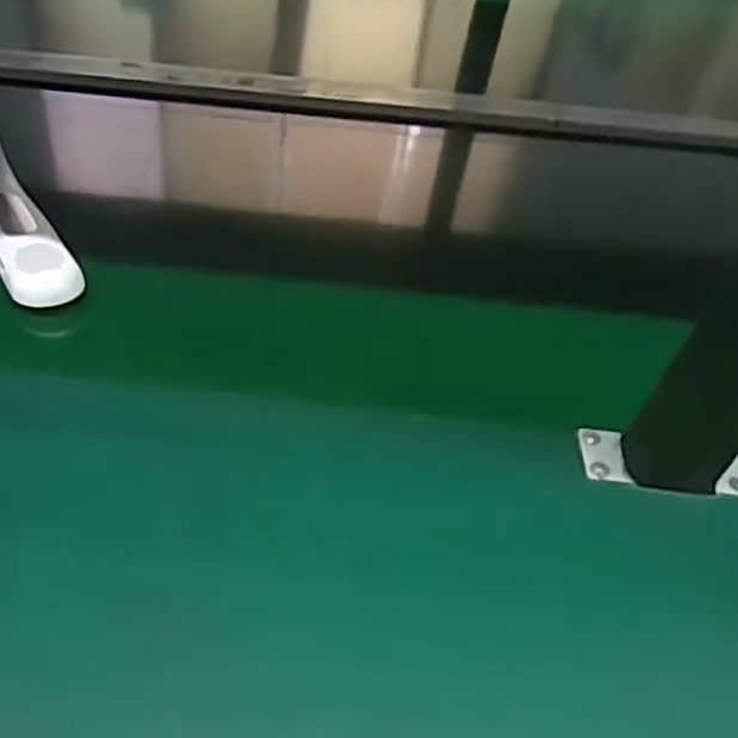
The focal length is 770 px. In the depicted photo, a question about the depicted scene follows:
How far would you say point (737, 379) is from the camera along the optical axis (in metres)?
0.43

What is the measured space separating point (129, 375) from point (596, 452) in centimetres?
29.6

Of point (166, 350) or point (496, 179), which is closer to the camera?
point (166, 350)

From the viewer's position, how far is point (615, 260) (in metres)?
1.46

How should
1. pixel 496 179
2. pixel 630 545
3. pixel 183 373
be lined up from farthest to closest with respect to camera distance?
pixel 496 179 → pixel 183 373 → pixel 630 545

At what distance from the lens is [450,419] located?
1.629 ft

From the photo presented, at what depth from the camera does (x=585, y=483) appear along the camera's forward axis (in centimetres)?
47.5

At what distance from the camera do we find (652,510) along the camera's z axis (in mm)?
470

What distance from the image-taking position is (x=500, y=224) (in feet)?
8.98

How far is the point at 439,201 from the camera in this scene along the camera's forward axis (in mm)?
1352

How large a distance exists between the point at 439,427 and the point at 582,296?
1.03 meters

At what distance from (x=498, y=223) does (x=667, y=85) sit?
0.62 meters

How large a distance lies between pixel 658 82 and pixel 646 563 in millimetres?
2181

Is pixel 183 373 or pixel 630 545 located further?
pixel 183 373

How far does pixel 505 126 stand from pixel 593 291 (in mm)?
685

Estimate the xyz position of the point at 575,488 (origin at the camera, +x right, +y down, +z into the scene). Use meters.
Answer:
(0.121, 0.074, 0.472)

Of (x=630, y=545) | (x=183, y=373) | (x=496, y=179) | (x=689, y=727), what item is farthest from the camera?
(x=496, y=179)

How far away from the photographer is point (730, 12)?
2183 mm

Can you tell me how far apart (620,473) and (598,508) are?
0.100ft

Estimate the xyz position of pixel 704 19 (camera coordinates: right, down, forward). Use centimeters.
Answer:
(82.6, -85.8, 222.1)

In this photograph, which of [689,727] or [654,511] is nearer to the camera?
[689,727]

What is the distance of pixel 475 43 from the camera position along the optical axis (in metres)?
1.23

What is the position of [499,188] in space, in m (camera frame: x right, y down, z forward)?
(0.423, -0.588, 2.789)
